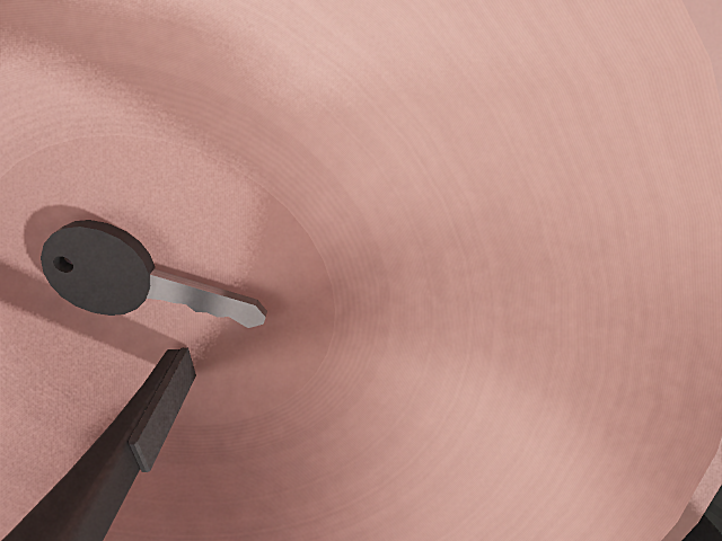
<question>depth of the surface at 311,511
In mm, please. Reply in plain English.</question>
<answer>The camera is 118 millimetres from the surface at 311,511.</answer>
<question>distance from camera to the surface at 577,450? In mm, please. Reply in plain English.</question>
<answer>About 73 millimetres.</answer>
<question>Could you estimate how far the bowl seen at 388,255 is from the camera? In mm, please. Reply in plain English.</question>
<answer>That's 88 millimetres.</answer>
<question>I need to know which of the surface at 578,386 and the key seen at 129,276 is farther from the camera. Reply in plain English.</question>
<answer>The key seen at 129,276 is farther.</answer>
